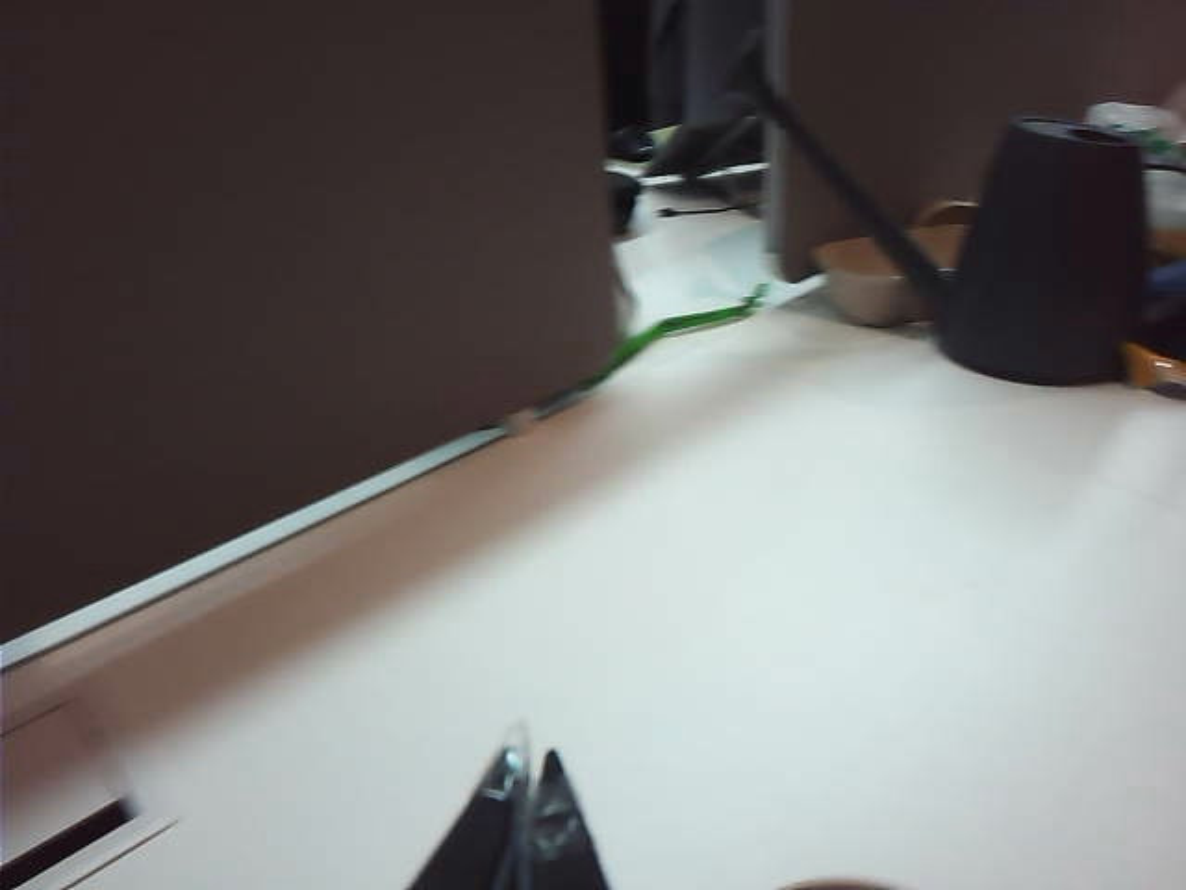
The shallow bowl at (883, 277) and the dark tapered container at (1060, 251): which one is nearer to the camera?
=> dark tapered container
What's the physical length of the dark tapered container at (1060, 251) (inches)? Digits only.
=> 7.2
